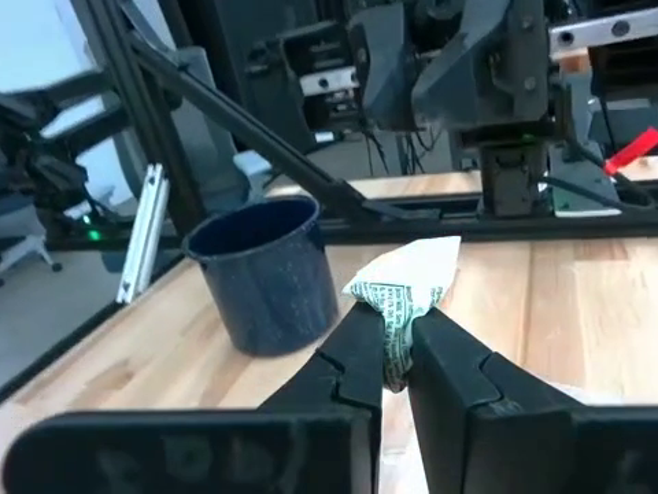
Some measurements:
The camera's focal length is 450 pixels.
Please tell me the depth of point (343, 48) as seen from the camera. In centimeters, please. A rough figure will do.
24 centimeters.
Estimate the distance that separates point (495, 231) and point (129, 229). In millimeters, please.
475 millimeters.
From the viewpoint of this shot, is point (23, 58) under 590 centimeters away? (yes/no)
Yes.
